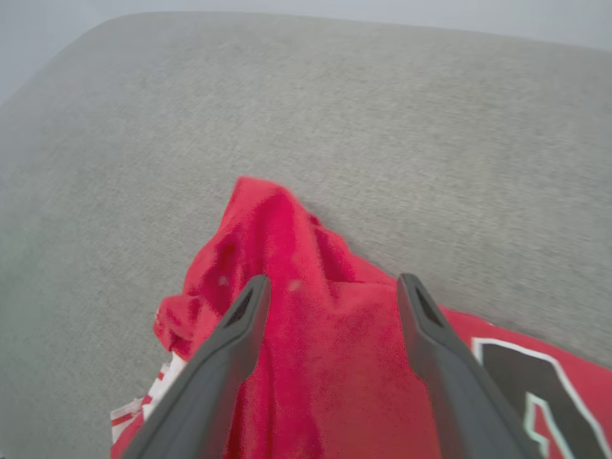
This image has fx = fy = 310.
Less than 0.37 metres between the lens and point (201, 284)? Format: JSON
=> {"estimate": true}
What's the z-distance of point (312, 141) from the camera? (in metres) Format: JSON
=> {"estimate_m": 0.239}
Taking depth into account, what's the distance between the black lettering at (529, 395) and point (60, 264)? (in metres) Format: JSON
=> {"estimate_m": 0.314}
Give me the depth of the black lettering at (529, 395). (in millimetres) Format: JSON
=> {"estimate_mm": 111}
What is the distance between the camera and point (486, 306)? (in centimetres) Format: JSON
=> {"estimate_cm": 15.3}
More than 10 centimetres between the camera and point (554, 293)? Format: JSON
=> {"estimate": true}
